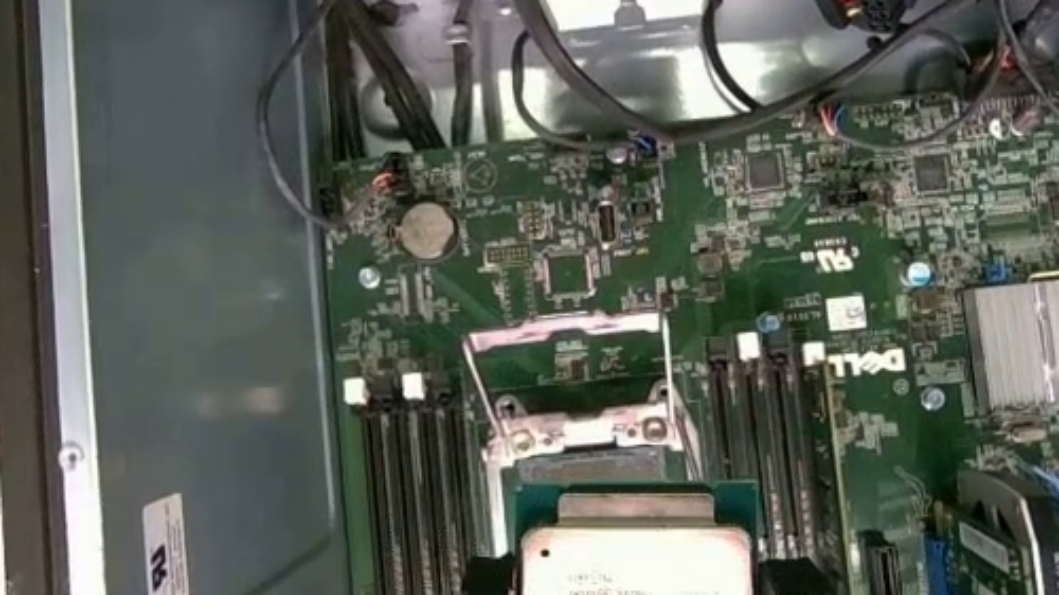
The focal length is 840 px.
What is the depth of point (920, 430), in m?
0.291
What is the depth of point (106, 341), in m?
0.176
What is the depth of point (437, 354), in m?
0.303
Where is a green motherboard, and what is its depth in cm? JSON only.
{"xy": [930, 341], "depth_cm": 29.3}
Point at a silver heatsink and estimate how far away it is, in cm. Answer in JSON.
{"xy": [1043, 337], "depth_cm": 28.0}
